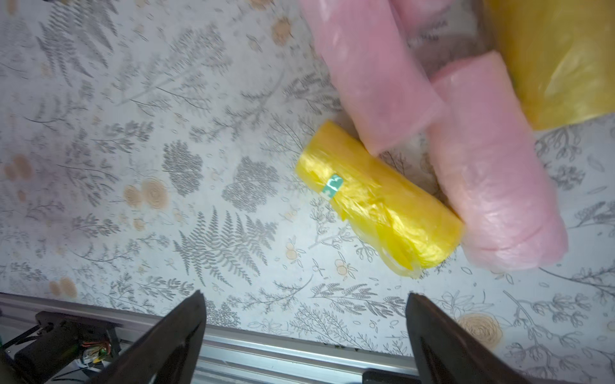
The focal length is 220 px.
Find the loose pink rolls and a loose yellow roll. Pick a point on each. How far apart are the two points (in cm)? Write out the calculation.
Loose pink rolls: at (492, 200), depth ≈ 14.5 cm
Loose yellow roll: at (382, 206), depth ≈ 16.4 cm
Gap across the image ≈ 6.7 cm
Depth gap = 16.4 − 14.5 = 1.9 cm
Straight-line distance = √(gap across the image² + depth gap²) = √(6.7² + 1.9²) = 7.0 cm
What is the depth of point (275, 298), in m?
0.268
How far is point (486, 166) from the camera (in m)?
0.142
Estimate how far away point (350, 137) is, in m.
0.175
